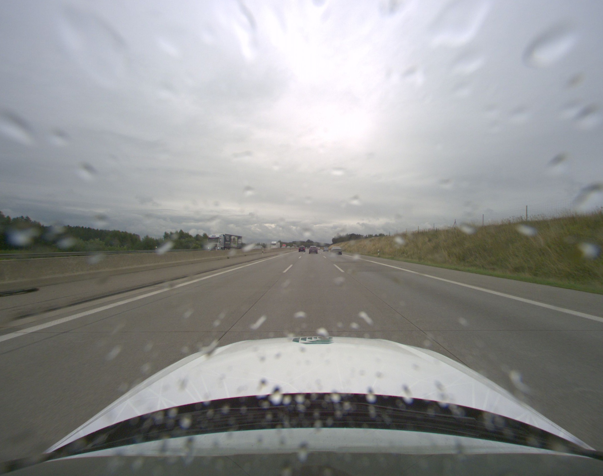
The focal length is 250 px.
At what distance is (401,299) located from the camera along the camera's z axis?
672 centimetres

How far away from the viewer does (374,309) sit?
18.5 ft

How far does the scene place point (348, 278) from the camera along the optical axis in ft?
36.6

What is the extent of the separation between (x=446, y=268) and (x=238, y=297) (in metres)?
13.9

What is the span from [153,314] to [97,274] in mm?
6712

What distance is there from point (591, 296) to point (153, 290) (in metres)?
13.7

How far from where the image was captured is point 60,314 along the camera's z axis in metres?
5.72

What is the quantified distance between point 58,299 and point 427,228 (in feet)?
128

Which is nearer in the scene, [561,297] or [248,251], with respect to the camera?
[561,297]

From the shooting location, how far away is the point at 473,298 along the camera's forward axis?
22.3ft

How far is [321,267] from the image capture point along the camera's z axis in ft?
55.1

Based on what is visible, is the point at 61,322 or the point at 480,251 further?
the point at 480,251

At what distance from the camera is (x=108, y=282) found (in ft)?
31.9

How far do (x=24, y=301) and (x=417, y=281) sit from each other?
12595 millimetres

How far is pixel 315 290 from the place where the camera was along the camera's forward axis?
8330mm

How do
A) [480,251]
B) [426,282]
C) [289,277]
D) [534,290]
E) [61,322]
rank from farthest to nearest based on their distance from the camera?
[480,251], [289,277], [426,282], [534,290], [61,322]

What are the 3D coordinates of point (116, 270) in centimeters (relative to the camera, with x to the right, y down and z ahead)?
(-825, 145, 1125)

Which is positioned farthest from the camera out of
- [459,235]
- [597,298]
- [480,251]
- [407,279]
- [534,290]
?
[459,235]

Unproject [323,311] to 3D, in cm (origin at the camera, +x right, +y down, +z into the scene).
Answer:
(54, 171, 571)

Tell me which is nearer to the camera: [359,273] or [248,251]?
[359,273]

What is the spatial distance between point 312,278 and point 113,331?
25.8ft

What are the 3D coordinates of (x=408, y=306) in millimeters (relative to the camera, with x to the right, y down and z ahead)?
(2650, 1678, 5944)

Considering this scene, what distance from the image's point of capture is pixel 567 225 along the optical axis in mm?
14351
